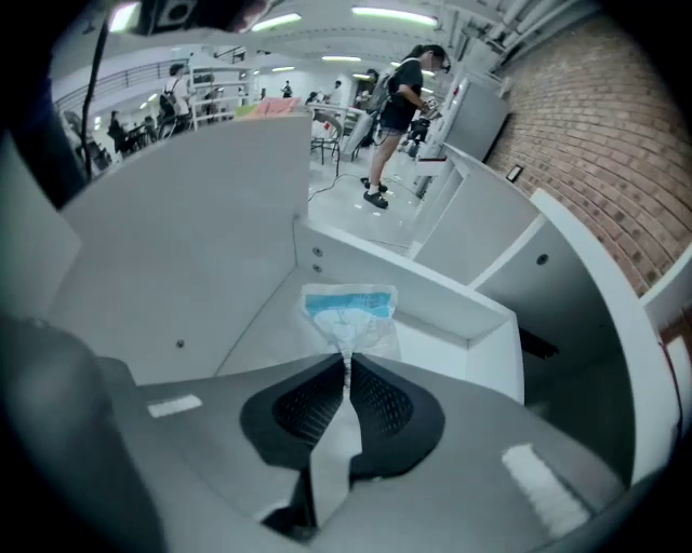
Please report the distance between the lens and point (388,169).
2.41 metres.
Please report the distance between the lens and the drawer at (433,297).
0.18 metres.
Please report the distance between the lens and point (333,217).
1.32 metres.
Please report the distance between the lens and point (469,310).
0.17 metres.
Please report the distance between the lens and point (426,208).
1.35 metres.
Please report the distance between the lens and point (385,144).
1.17 metres.
